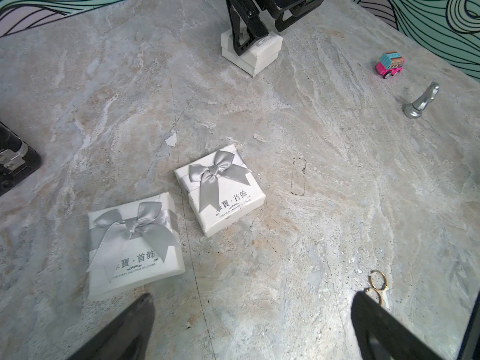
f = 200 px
quick check: the bow at 203,174 left or right of the tool tip
Left.
quick check: the box at 241,198 left or right of the tool tip
Left.
quick check: the small pink-and-teal toy car at 389,65 left or right of the tool tip
Right.
